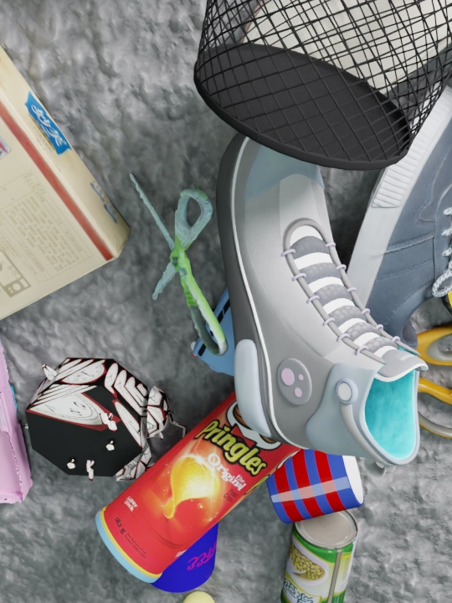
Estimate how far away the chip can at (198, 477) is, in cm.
68.9
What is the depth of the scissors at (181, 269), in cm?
62.0
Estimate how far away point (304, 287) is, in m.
0.50
